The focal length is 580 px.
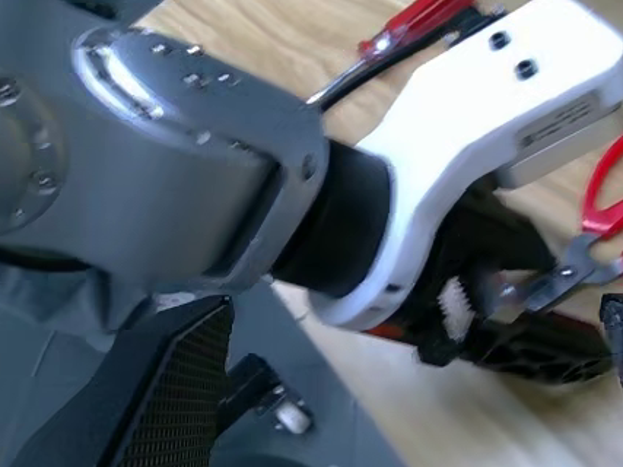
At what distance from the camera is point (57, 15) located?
0.13 metres

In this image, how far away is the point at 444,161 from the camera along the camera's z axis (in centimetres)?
14.6

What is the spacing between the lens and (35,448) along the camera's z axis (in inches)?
2.51

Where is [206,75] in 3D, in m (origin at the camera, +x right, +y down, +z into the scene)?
(-0.025, -0.037, 0.141)

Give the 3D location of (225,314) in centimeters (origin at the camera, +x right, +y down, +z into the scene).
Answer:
(-1.5, 1.4, 10.1)

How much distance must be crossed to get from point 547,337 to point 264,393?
82.8cm

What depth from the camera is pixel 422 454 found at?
0.24m

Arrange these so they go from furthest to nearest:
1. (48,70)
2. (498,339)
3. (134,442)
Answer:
(498,339)
(48,70)
(134,442)

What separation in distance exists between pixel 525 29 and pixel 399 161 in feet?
0.16

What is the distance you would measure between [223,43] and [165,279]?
382mm

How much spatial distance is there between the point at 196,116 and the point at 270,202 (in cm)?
2.7

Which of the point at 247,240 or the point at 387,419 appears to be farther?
the point at 387,419

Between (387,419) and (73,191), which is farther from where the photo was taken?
(387,419)

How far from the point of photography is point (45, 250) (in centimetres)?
13.6

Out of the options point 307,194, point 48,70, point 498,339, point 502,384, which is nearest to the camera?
point 48,70

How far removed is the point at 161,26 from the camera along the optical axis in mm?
548

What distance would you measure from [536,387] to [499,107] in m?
0.14

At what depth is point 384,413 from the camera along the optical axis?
0.839ft

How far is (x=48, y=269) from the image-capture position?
0.16 meters

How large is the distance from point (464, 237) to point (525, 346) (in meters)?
0.05

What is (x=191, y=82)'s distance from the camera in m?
0.14

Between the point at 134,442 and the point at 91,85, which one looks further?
the point at 91,85

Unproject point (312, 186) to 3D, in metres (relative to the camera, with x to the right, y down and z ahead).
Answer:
(0.001, -0.012, 0.146)
